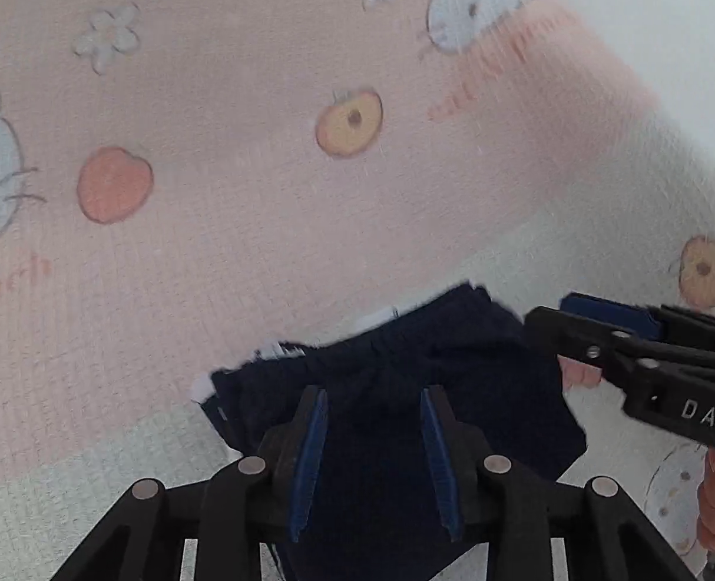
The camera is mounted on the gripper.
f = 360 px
The surface at (319, 334): less than 400 mm from camera? Return a boolean.
True

How far is the surface at (90, 477) from where the picture was taken, in mm?
Roughly 147 mm.

If I'm looking through this camera, how far away is the surface at (409, 285), in mm?
Maybe 334 mm.

Determine whether the surface at (144, 507) is located at a distance greater than 100 mm from the camera. Return a boolean.
False

Depth comparison between the surface at (632, 342) and the surface at (353, 193): which is farther?
The surface at (353, 193) is the more distant one.

Camera-to-surface at (127, 482) range, in mm?
Around 156 mm.

